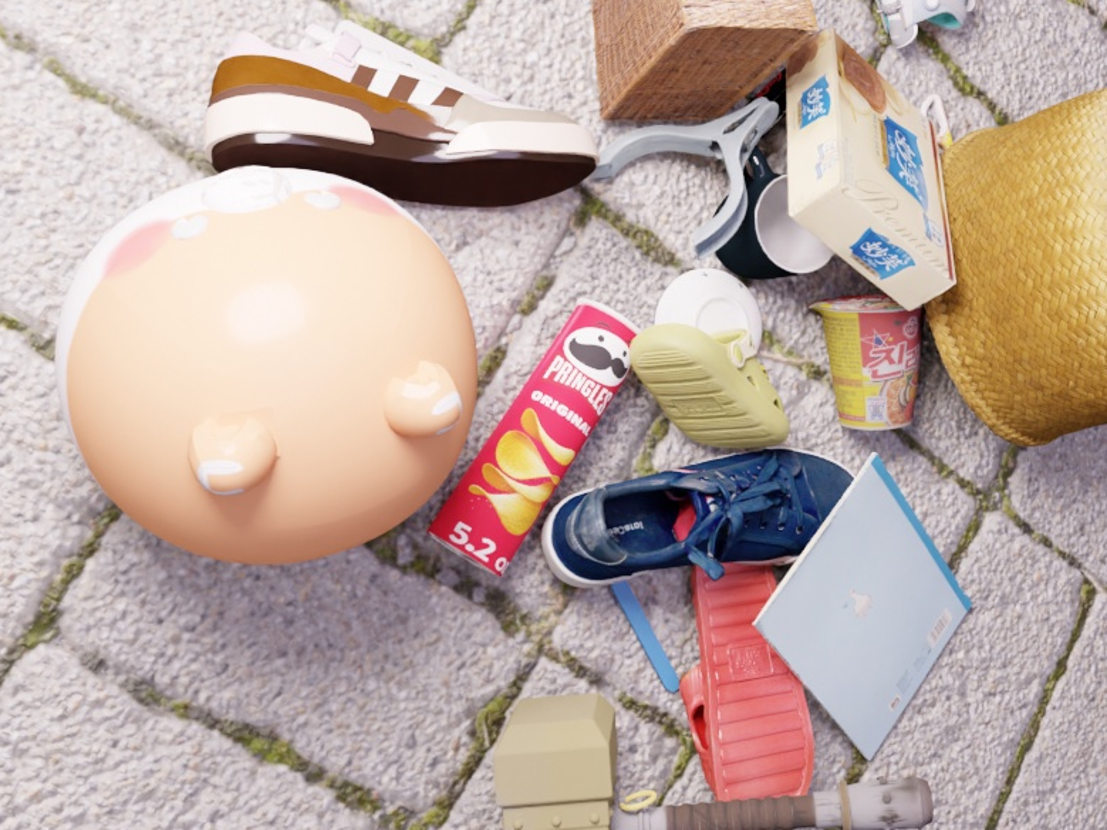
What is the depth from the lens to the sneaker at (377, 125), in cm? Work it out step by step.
Edge pixels: (212, 82), (596, 147)
True span across the line of sight ~ 29.5 cm
Span in the image = sqrt((596 - 212)**2 + (147 - 82)**2) = 389 px
Focal length ~ 1300 px
Depth = focal length * true span / span in the image = 1300 * 29.5 / 389 = 98.6 cm
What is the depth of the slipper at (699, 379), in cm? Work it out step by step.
Edge pixels: (665, 324), (758, 449)
True span across the line of sight ~ 12.9 cm
Span in the image = sqrt((758 - 665)**2 + (449 - 324)**2) = 156 px
Depth = focal length * true span / span in the image = 1300 * 12.9 / 156 = 107.5 cm
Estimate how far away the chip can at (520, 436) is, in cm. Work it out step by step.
Edge pixels: (617, 312), (464, 557)
True span across the line of sight ~ 22.9 cm
Span in the image = sqrt((617 - 464)**2 + (557 - 312)**2) = 289 px
Depth = focal length * true span / span in the image = 1300 * 22.9 / 289 = 103.0 cm
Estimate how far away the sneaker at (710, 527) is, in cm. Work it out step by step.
Edge pixels: (544, 551), (853, 478)
True span across the line of sight ~ 25.8 cm
Span in the image = sqrt((853 - 544)**2 + (551 - 478)**2) = 318 px
Depth = focal length * true span / span in the image = 1300 * 25.8 / 318 = 105.5 cm
